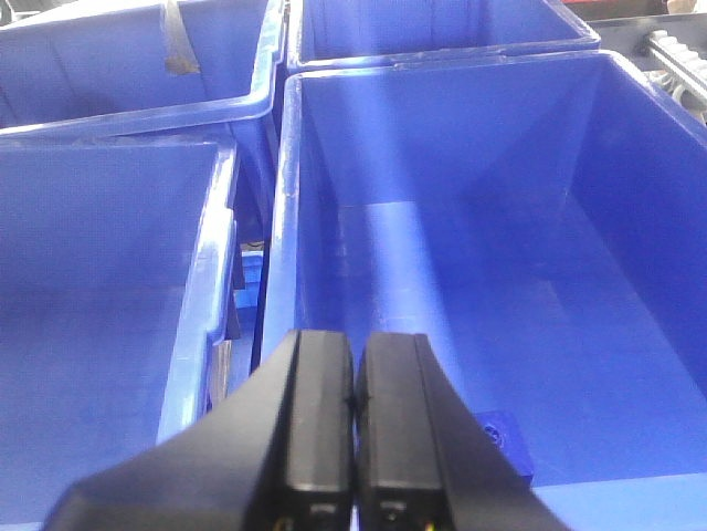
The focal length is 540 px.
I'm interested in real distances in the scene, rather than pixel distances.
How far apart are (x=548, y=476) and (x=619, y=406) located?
0.297 ft

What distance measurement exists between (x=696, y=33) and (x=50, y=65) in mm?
1169

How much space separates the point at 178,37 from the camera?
72.0 centimetres

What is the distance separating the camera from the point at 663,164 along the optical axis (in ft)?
1.57

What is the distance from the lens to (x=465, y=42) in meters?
0.96

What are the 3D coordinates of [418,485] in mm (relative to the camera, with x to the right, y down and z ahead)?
(10, 32, 73)

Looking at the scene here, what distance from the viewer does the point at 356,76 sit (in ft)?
1.89

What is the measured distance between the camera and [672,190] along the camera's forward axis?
0.47 meters

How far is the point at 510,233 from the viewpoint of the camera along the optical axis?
24.07 inches

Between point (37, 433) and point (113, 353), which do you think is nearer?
point (37, 433)

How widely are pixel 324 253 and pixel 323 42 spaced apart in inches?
16.85

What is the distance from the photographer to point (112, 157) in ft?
1.58

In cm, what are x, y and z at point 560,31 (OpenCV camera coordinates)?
(26.3, -25.3, 65.9)

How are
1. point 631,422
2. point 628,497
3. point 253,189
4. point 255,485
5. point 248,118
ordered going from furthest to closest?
point 253,189 → point 248,118 → point 631,422 → point 628,497 → point 255,485

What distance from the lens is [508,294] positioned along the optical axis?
54.1 centimetres

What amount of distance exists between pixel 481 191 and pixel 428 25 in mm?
425

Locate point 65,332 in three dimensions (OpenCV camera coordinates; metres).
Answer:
(-0.267, 0.087, 0.529)

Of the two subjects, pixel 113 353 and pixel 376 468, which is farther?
pixel 113 353

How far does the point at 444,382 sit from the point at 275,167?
0.44 metres

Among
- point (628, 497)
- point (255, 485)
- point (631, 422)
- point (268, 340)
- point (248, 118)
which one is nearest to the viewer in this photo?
point (255, 485)

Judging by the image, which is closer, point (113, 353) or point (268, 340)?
point (268, 340)

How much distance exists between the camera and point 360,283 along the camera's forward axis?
1.859 feet

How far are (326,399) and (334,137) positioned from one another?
0.54 m
